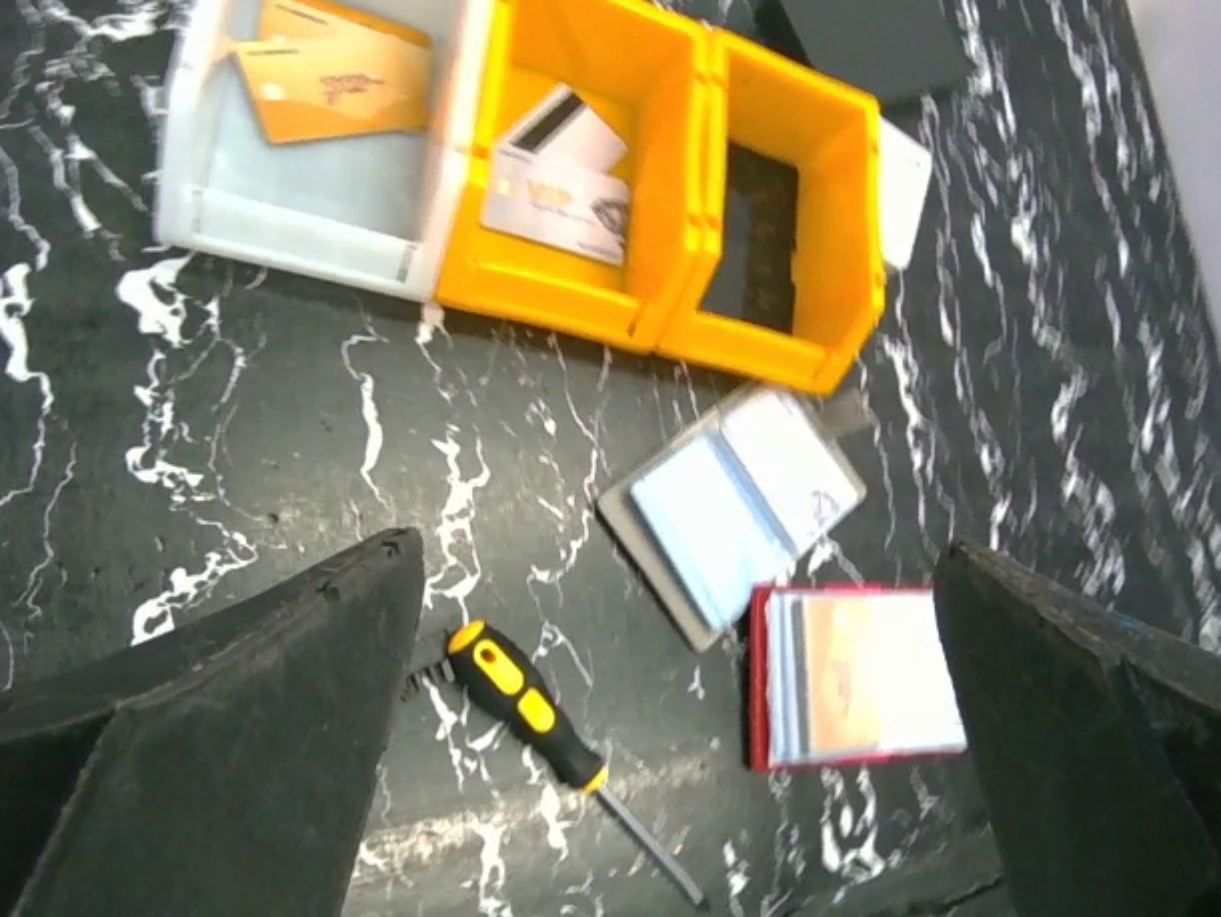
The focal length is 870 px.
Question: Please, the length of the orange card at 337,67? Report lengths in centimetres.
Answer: 8.8 centimetres

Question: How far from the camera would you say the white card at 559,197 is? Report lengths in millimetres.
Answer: 498 millimetres

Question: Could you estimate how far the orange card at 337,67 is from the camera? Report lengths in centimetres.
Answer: 45.0 centimetres

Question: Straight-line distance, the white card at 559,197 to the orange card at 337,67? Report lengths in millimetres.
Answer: 132 millimetres

